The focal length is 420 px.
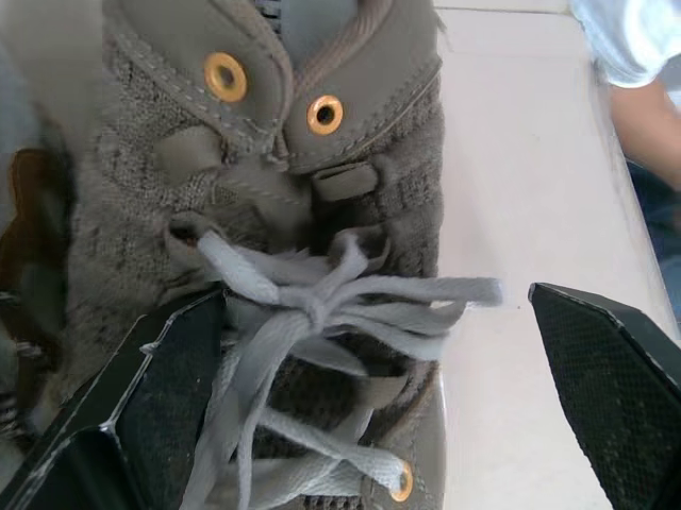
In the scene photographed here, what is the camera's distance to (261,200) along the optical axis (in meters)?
0.099

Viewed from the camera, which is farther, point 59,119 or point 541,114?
point 541,114

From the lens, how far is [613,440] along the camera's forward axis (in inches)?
2.83

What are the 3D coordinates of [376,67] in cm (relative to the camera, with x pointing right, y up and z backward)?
(0.8, 4.1, -8.8)

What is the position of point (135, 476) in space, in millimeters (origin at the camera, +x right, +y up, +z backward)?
(-30, -32, -61)

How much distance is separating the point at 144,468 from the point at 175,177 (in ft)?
0.180

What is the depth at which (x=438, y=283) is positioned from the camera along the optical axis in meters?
0.094

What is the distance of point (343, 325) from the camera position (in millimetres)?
91

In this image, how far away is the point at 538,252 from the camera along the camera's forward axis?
18.0 cm

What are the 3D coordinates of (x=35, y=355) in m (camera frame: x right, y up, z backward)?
(-0.073, -0.023, -0.100)

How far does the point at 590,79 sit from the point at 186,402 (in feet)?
0.798

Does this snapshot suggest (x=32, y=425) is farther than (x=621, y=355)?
Yes

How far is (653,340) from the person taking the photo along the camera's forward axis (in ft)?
0.221

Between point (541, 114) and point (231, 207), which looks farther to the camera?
point (541, 114)

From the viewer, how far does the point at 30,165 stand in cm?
11.3

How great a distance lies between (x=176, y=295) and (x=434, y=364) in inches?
2.46

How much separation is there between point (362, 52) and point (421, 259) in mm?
48

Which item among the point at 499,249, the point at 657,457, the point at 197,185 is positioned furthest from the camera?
the point at 499,249

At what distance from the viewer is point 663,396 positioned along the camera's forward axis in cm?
6.0

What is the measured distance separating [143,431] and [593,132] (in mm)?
232

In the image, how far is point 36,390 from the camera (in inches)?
3.94

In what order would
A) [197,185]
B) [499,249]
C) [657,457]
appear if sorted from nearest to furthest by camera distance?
[657,457], [197,185], [499,249]

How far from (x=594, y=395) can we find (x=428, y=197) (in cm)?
5.5
